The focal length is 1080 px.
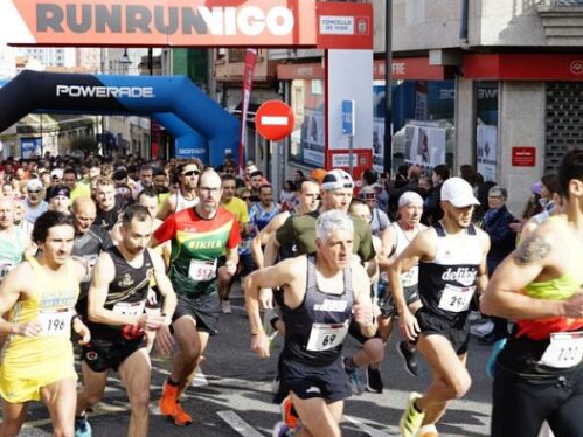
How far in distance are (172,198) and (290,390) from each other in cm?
459

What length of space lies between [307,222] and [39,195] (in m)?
4.90

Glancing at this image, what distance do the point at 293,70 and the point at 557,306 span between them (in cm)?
2402

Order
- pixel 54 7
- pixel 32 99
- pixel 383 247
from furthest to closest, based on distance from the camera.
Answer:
1. pixel 32 99
2. pixel 54 7
3. pixel 383 247

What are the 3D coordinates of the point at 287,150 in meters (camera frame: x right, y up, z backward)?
(-0.09, 1.91, -30.01)

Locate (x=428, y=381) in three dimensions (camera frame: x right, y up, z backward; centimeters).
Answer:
(118, -140, -923)

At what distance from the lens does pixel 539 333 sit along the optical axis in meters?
5.08

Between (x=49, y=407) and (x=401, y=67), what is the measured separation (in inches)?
639

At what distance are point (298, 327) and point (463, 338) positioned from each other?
5.90 ft

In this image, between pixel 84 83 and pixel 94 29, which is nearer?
pixel 94 29

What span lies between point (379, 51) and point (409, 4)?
191 cm

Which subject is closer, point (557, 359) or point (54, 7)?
point (557, 359)

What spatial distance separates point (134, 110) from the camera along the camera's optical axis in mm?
26237

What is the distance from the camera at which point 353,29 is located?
58.5ft

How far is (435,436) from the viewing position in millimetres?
5992

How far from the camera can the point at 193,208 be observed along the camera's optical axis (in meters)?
8.73

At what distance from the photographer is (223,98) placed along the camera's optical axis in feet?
126

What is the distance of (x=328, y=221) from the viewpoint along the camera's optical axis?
590cm

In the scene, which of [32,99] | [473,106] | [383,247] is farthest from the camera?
[32,99]

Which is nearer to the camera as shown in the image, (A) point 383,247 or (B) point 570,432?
(B) point 570,432

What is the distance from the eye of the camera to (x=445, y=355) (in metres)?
6.70

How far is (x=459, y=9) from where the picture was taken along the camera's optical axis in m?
18.2

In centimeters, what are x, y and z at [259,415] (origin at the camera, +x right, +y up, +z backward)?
(-24, -152, -833)
